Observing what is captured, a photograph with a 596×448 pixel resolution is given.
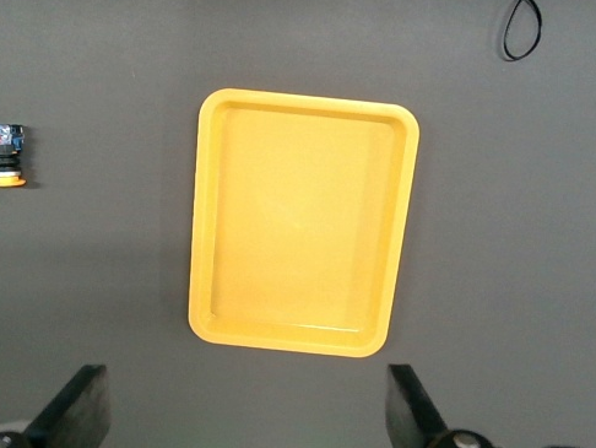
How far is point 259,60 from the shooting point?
1.886 feet

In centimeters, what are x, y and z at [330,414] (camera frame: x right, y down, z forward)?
(4.7, 27.8, 70.1)

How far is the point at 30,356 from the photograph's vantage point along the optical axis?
26.46 inches

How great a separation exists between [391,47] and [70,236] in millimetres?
484

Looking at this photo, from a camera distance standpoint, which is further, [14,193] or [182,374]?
[182,374]

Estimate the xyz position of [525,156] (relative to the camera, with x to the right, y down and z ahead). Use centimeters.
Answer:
(28.5, -8.5, 61.1)

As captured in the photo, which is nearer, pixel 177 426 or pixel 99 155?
pixel 99 155

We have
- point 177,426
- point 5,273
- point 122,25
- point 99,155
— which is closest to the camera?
point 122,25

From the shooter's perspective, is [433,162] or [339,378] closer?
[433,162]

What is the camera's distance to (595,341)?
2.222ft

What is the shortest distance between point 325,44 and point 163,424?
582mm

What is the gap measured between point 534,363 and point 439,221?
0.829 feet

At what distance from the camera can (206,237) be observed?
61.1 centimetres

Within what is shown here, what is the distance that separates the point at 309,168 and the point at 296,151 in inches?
1.10

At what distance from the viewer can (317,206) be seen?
620mm

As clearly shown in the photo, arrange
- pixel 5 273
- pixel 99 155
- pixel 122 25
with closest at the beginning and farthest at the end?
pixel 122 25 < pixel 99 155 < pixel 5 273

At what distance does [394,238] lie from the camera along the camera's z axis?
23.92 inches

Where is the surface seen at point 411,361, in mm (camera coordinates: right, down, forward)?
(159, 193, 681)

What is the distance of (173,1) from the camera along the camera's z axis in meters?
0.56

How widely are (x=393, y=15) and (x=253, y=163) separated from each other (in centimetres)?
24.5

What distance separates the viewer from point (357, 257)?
639mm

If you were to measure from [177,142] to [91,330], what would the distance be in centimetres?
30.0

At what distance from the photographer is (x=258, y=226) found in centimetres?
62.5
